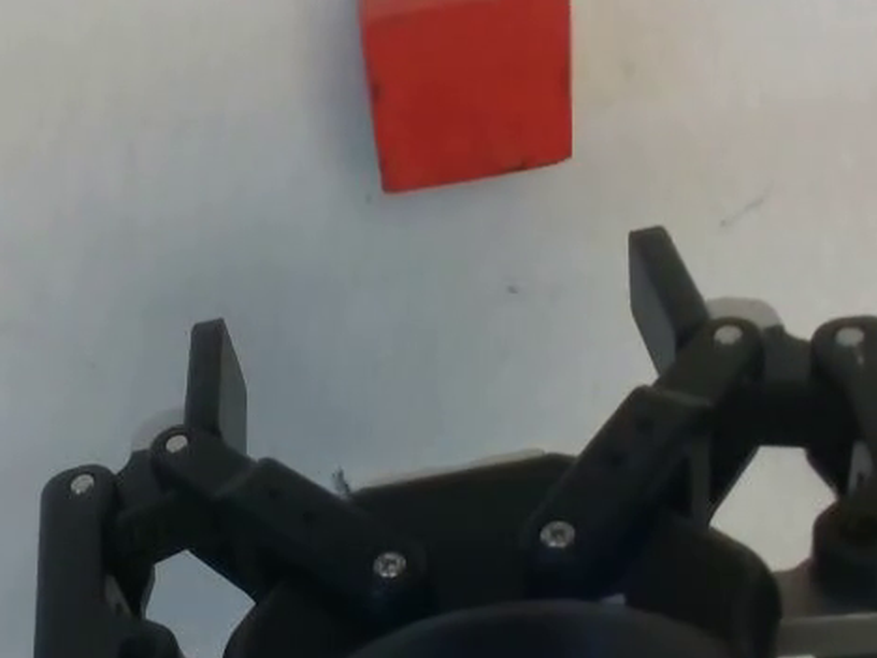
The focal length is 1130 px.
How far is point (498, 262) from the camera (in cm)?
37.6
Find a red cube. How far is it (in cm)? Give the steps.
Pixel: (468, 66)
Opposite edges: (370, 91), (570, 87)
Span in pixels = sqrt((570 - 370)^2 + (91 - 87)^2) = 200 px
True span: about 4.9 cm
Distance from the camera = focal length * true span / span in pixels = 1130 * 4.9 / 200 = 27.7 cm
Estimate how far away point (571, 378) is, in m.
0.408
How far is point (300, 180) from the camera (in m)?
0.356
